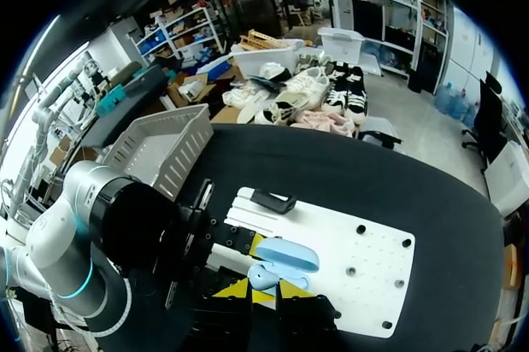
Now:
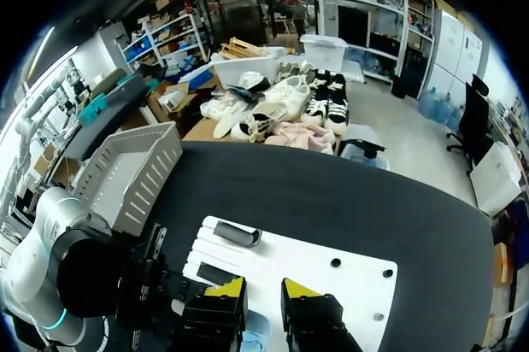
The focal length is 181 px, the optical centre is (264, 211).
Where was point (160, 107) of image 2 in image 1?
[180, 96]
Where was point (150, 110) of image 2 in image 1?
[170, 99]
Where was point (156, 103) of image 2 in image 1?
[177, 93]
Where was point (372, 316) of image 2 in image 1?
[393, 282]
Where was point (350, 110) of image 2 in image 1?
[369, 102]
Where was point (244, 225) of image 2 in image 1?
[278, 195]
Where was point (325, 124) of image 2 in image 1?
[344, 114]
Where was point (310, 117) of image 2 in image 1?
[331, 107]
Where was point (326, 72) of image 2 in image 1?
[345, 64]
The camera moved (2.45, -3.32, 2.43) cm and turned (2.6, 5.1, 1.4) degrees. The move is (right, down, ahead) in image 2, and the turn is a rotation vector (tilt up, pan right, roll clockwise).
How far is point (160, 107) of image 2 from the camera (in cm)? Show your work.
Same point in image 1: (180, 96)
Lens distortion: too large to triangulate
Depth ≈ 100.1 cm
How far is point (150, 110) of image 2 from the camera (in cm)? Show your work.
Same point in image 1: (170, 99)
Lens distortion: too large to triangulate
Depth ≈ 101.1 cm
